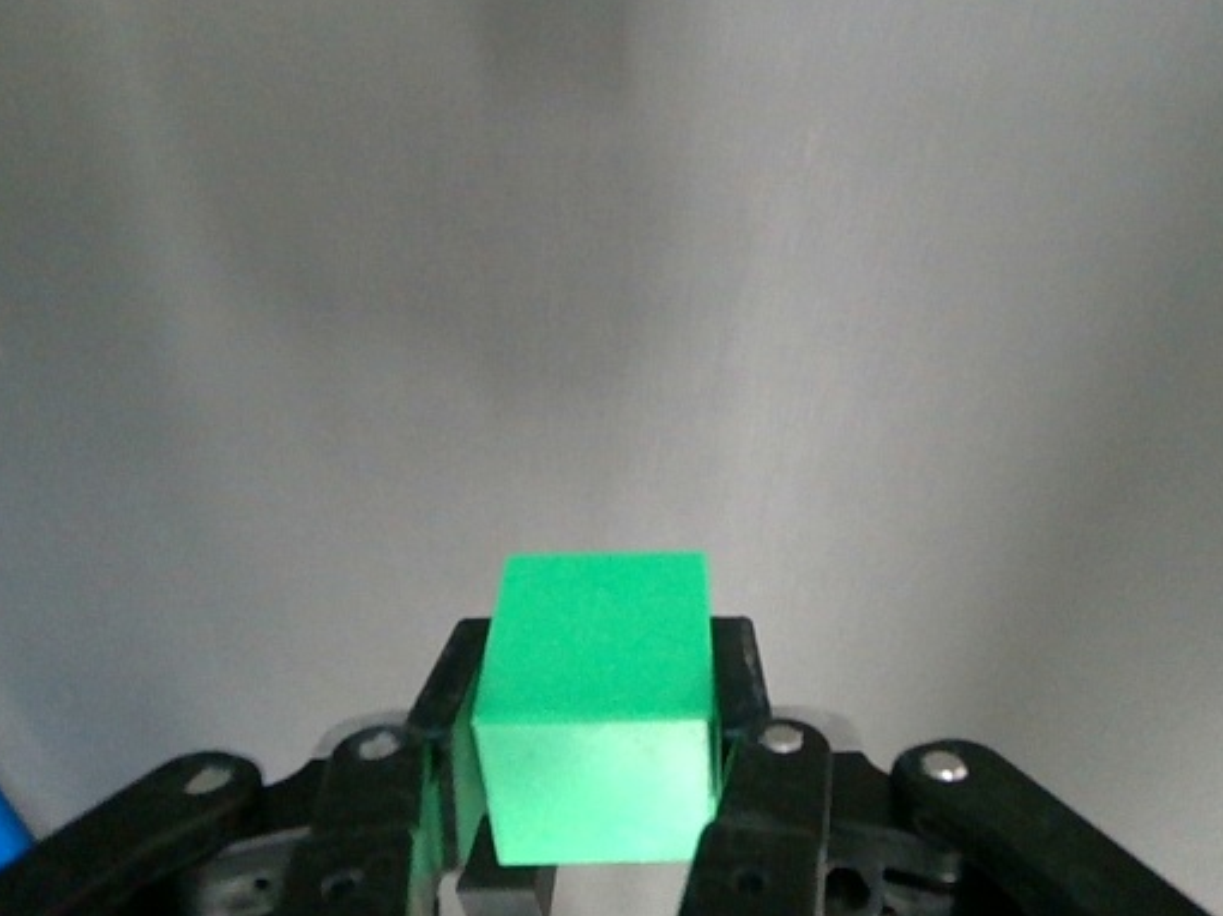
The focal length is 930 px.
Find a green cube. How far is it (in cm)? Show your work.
Location: (595, 698)
Edges: (589, 554), (598, 860)
Apparent size = √((598 - 589)² + (860 - 554)²) = 306 px
Actual size ≈ 4.7 cm
Depth = focal length · actual size / apparent size = 930 · 4.7 / 306 = 14.3 cm
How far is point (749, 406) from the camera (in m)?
0.290
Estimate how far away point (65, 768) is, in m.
0.408
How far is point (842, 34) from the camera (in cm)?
22.8
